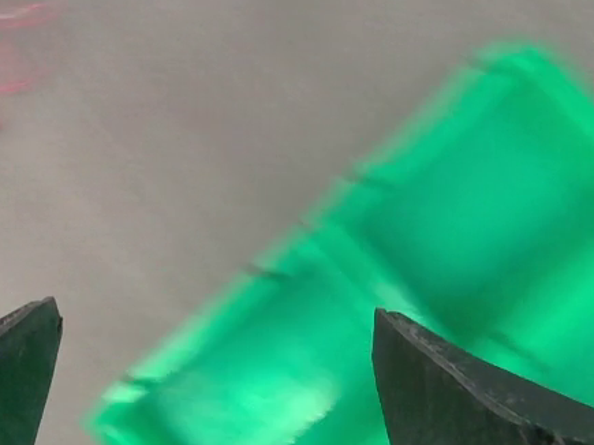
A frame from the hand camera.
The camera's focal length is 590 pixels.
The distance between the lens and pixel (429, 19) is 40.5 centimetres.
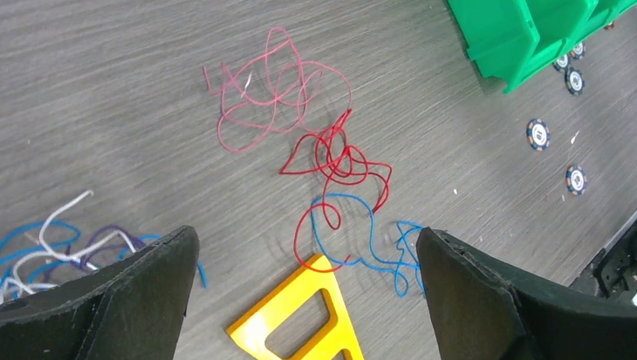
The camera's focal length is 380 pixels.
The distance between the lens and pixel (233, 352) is 28.7 centimetres.
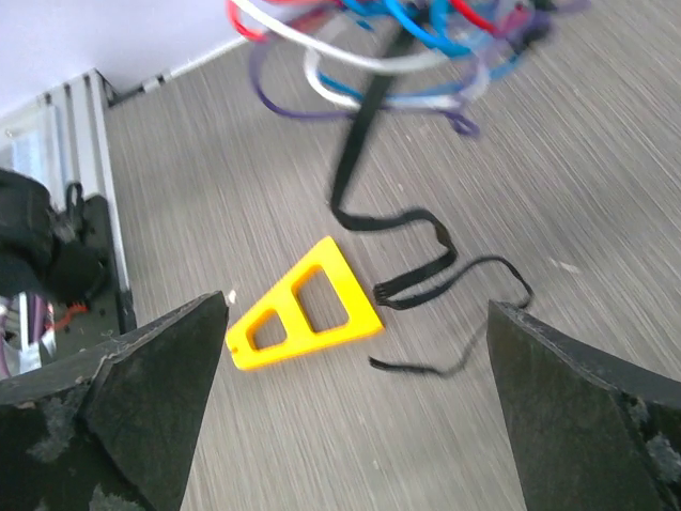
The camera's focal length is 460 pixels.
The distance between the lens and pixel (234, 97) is 54.4 centimetres.
